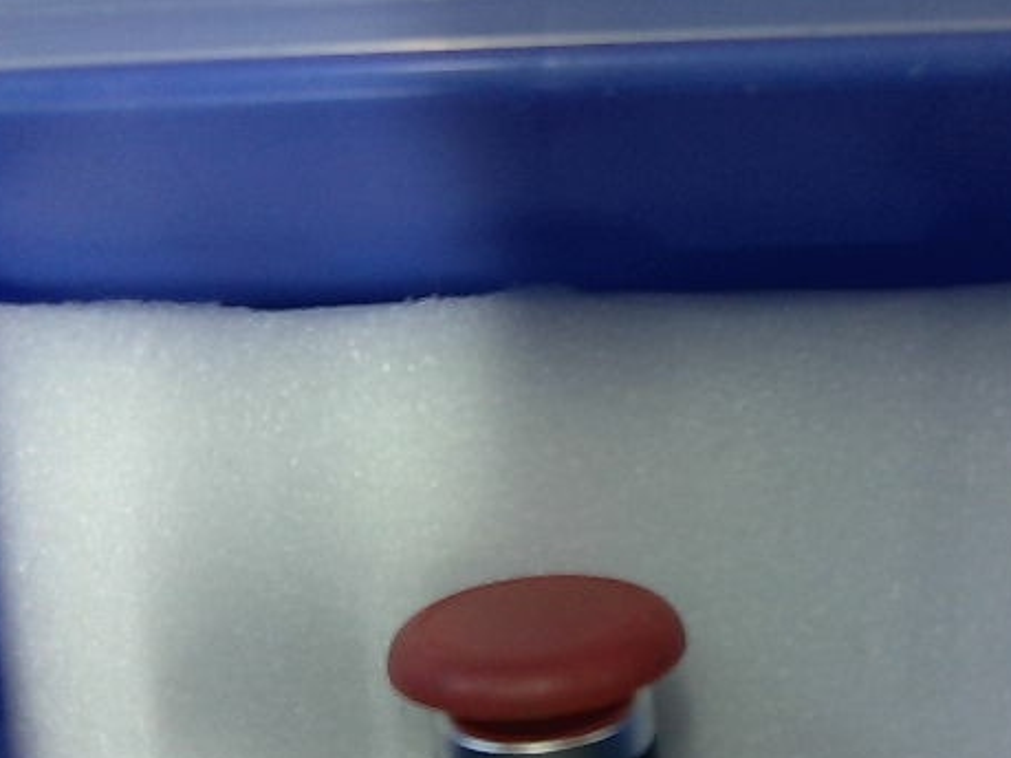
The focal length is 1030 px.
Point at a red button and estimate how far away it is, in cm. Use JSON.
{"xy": [536, 657], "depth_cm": 12.9}
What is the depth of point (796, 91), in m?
0.115
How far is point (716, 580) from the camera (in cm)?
15.5
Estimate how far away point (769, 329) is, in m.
0.150
